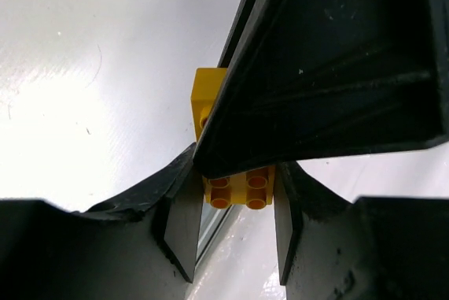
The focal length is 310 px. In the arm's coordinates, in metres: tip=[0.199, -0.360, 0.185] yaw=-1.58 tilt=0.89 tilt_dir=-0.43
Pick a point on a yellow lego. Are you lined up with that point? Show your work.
Yellow lego: at (248, 189)
Going straight down, the gripper lands at: (165, 119)
Error right in the picture ≈ 0.001 m
Error up in the picture ≈ -0.016 m
Picture right, in the arm's axes = (cos(yaw), sin(yaw)) = (cos(-1.58), sin(-1.58)) = (-0.009, -1.000)
Picture up, in the arm's axes = (-sin(yaw), cos(yaw)) = (1.000, -0.009)
Move = error right × picture right + error up × picture up = 0.001 × (-0.009, -1.000) + (-0.016) × (1.000, -0.009) = (-0.016, -0.001) m
Goal = tip + move = (0.199, -0.360) + (-0.016, -0.001) = (0.183, -0.361) m
Distance to move = √((-0.016)² + (-0.001)²) = 0.016 m
Lined up (within 0.02 m)? 0.016 < 0.02, so yes
